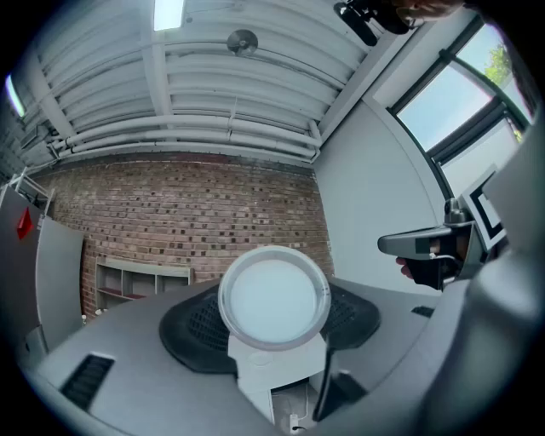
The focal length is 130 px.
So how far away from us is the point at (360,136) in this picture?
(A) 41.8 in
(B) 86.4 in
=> (A)
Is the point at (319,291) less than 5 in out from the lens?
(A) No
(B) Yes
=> (B)
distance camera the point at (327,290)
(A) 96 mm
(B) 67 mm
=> (B)
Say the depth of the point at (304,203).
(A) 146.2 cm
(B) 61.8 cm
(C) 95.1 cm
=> (A)
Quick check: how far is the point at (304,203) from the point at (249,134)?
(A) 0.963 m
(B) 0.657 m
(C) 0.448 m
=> (A)
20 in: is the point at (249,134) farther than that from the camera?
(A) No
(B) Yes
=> (B)
